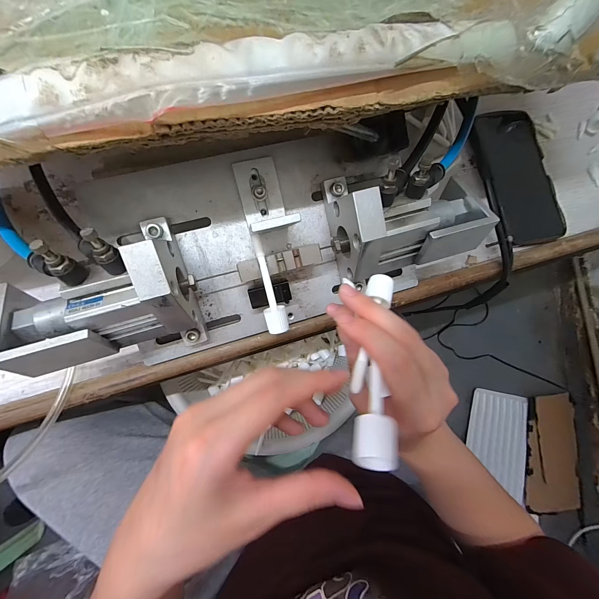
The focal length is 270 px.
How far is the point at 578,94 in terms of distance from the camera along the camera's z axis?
0.37m

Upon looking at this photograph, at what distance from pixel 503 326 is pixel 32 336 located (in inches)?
54.76

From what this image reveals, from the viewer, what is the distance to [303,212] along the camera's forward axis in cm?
25.2

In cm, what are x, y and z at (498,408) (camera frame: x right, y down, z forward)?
(78.5, 43.0, 107.6)

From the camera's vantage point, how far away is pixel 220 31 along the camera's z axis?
0.514 feet

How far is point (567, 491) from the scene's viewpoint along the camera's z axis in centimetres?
107.4

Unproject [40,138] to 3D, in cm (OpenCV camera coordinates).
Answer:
(-12.7, -7.9, 13.4)

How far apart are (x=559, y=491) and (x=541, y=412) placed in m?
0.29

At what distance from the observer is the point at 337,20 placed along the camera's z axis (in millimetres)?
172

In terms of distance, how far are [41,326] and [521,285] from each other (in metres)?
1.37

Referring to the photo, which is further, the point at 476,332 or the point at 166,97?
the point at 476,332

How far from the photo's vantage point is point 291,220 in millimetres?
193

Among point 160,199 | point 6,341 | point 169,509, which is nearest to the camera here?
point 169,509

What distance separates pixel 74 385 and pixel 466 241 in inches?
14.50

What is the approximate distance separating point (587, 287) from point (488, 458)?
81.5cm

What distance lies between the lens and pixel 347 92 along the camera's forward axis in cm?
16.2

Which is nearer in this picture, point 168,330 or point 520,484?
point 168,330

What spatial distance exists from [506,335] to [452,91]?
124.9cm

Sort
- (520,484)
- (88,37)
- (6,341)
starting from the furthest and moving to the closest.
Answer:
(520,484)
(6,341)
(88,37)

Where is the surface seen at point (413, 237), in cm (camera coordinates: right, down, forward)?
(9.1, -5.0, 21.8)

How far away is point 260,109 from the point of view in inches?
5.98

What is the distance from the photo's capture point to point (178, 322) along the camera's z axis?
204 mm

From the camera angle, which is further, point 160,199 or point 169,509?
point 160,199
